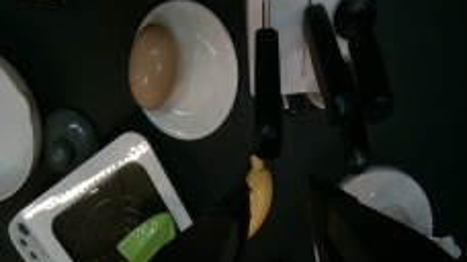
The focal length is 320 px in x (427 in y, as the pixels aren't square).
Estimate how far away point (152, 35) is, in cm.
26.6
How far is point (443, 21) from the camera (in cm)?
31.4
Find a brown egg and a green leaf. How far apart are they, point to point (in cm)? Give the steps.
Brown egg: pixel (156, 52), depth: about 26.8 cm
Green leaf: pixel (148, 238), depth: about 29.8 cm
Gap in the image plane: about 12.4 cm
Depth gap = 29.8 - 26.8 = 3.0 cm
Distance = sqrt(gap in the image plane^2 + depth gap^2) = sqrt(12.4^2 + 3.0^2) = 12.8 cm
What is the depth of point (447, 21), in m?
0.315
